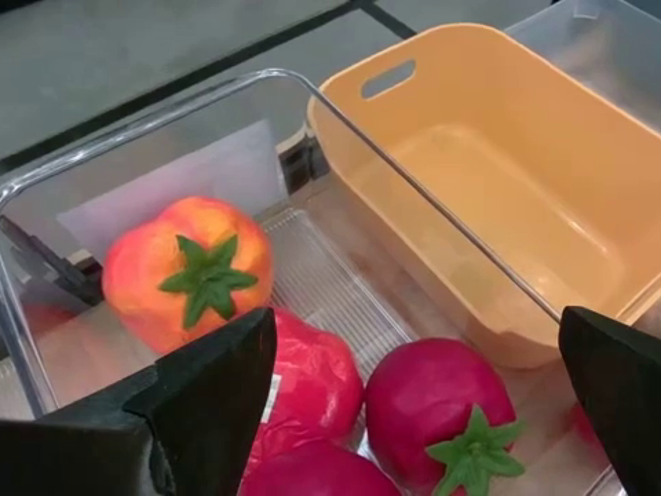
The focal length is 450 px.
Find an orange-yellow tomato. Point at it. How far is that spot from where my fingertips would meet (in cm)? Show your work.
Where the fingertips would meet: at (418, 330), depth ≈ 11.0 cm
Orange-yellow tomato: at (187, 263), depth ≈ 20.3 cm
Ahead = object depth - fingertip depth = 20.3 - 11.0 = 9.3 cm
Right of the fingertips ≈ -9.6 cm
Down from the fingertips ≈ -1.4 cm
Total distance = sqrt(ahead^2 + right^2 + down^2) = sqrt(9.3^2 + (-9.6)^2 + (-1.4)^2) = 13.4 cm
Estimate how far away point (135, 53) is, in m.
1.71
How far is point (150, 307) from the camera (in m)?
0.20
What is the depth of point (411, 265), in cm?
25.2
